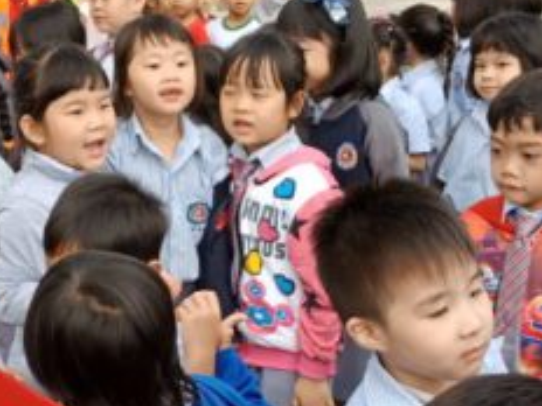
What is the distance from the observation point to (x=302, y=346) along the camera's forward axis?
119 inches

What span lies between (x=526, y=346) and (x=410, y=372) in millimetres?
935

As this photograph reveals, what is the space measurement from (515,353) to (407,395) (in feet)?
3.42

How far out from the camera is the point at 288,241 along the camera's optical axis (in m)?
3.06

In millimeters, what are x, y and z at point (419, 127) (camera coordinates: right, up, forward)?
(658, 336, 5054)

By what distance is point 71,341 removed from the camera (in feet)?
6.08

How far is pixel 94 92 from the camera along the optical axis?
3.27 metres

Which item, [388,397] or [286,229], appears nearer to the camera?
[388,397]

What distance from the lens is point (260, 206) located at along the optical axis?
312cm

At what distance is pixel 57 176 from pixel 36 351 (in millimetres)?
1335

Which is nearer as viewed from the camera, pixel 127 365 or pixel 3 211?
pixel 127 365

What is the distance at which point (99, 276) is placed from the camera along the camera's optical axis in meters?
1.91

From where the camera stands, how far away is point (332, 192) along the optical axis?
308 centimetres

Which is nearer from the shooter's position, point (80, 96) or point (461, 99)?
point (80, 96)

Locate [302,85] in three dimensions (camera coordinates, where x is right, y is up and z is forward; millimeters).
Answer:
(91, 350, 3348)

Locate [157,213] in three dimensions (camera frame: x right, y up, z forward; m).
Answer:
(-0.28, -0.03, 2.68)

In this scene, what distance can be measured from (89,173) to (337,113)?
3.93 ft

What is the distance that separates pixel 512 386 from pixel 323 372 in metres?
1.39

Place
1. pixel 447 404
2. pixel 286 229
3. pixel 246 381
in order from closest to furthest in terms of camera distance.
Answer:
1. pixel 447 404
2. pixel 246 381
3. pixel 286 229

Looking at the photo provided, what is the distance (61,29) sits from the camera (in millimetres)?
4791

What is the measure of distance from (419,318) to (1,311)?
1.28 m

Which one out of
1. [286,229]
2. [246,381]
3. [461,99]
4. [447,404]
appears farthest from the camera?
[461,99]

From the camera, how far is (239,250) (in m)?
3.23
